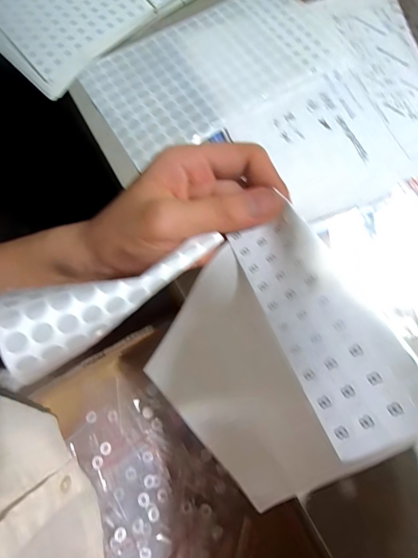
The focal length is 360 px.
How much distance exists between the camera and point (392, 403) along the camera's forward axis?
0.154m

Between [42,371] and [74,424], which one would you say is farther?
[74,424]

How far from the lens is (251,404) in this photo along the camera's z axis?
0.791 feet

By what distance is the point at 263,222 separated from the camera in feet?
0.674

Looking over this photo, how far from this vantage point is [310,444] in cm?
21.6

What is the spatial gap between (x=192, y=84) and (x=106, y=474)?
0.359 m

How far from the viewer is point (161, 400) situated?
0.359 meters

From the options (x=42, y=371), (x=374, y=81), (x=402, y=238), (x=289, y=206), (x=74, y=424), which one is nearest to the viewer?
(x=289, y=206)

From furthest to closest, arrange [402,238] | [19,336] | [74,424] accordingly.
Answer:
[74,424]
[402,238]
[19,336]

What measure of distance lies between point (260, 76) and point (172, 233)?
7.56 inches

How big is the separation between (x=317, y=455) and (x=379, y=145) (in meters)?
0.235

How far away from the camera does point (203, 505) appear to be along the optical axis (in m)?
0.353

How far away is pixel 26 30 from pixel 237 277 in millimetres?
298

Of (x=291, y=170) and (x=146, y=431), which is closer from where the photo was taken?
(x=291, y=170)

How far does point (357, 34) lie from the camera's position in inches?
12.63

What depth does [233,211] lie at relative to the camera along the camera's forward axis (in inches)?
7.83

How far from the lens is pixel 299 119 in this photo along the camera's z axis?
29.7 centimetres

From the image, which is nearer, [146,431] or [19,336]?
[19,336]

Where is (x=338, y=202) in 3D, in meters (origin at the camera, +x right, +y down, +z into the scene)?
(0.100, -0.062, 0.282)

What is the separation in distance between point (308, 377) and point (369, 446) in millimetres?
32

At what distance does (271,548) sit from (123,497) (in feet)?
0.446

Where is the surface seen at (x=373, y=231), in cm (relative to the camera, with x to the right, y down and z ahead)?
(12.4, -3.9, 28.0)

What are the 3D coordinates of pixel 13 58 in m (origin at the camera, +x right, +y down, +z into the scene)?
(-0.177, -0.200, 0.282)
